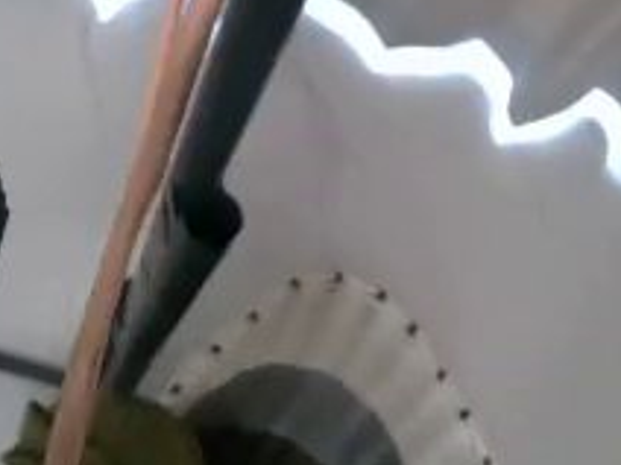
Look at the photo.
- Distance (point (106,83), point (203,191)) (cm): 87.9
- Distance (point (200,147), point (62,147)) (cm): 86.0
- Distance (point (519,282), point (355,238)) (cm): 23.6
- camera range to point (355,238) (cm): 122.2
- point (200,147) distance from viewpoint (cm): 33.5
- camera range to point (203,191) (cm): 36.2
